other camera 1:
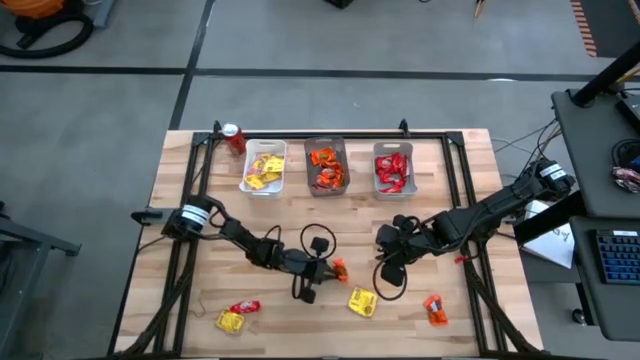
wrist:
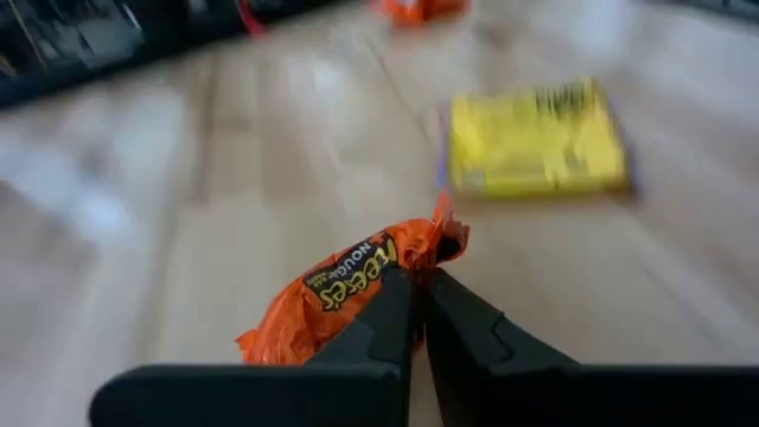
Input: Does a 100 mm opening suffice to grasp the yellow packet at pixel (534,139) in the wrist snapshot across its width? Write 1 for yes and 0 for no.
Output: 1
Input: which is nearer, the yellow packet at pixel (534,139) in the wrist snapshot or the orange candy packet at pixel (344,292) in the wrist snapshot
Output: The orange candy packet.
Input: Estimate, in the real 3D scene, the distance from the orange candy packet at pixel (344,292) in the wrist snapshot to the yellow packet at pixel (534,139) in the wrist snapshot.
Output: Approx. 111 mm.
